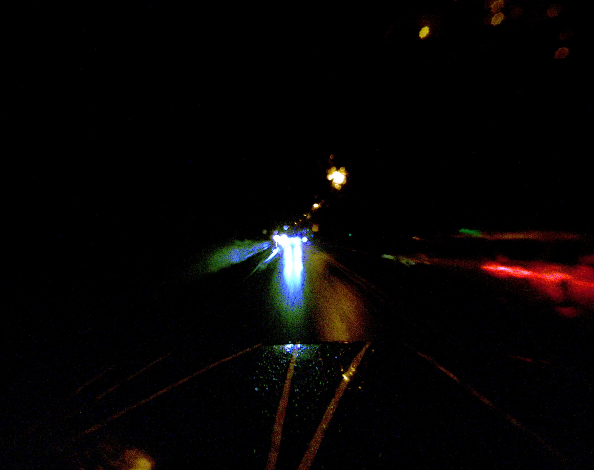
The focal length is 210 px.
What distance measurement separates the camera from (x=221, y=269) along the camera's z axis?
837 cm

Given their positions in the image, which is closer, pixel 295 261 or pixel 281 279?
pixel 281 279

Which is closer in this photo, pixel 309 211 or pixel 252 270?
pixel 252 270

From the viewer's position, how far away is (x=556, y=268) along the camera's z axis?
2445 millimetres

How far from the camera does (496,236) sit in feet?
24.7

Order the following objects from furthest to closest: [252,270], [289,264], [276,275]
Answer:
[289,264] > [252,270] > [276,275]

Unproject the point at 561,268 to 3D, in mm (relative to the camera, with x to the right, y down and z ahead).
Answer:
(3019, 361, 2392)

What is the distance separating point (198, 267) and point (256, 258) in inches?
287

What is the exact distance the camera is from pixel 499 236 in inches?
293

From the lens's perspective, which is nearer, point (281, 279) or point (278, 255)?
point (281, 279)

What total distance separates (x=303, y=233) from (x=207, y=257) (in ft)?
169

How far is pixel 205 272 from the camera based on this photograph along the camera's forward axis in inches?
276

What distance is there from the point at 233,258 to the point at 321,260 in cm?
577

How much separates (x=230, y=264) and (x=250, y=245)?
505 centimetres

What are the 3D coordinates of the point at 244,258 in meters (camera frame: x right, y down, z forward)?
(-3.11, 1.21, 12.13)

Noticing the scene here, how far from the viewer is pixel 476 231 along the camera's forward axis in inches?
332

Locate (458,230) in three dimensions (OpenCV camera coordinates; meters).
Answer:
(7.19, -0.28, 9.34)

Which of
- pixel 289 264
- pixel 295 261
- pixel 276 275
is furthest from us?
pixel 295 261

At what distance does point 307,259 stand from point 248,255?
387cm

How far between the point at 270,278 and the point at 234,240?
3669 millimetres

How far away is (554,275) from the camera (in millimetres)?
2397

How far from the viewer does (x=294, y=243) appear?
32.8 meters

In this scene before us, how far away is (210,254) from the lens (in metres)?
7.60
